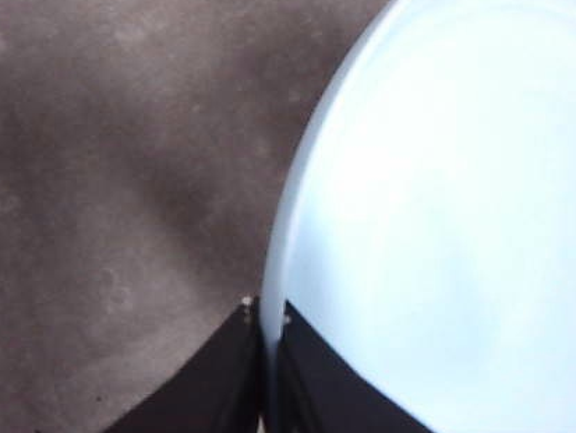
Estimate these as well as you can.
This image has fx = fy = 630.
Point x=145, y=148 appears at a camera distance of 13 inches.
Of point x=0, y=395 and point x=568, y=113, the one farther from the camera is point x=0, y=395.
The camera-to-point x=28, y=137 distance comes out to 13 inches.
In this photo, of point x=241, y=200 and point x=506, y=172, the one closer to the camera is point x=506, y=172.
